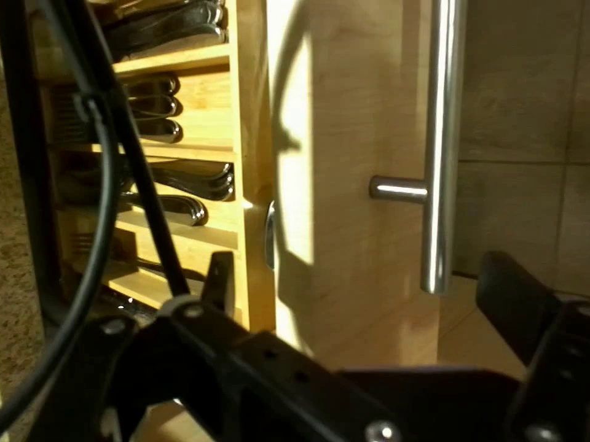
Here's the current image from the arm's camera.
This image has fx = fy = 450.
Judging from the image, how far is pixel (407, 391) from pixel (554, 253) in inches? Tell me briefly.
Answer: I'd say 34.4 inches.
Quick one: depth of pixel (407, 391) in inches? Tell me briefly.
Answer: It's 3.6 inches away.
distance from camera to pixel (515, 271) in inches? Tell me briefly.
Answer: Roughly 5.6 inches from the viewpoint.
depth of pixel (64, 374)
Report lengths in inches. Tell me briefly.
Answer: I'd estimate 3.5 inches.
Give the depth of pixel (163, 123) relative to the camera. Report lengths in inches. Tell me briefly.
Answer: 13.3 inches, roughly.
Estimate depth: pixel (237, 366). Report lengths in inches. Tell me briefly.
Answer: Close to 3.5 inches.
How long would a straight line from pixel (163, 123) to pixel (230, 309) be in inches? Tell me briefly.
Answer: Just about 9.4 inches.
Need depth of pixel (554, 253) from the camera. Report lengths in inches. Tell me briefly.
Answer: It's roughly 33.1 inches from the lens.
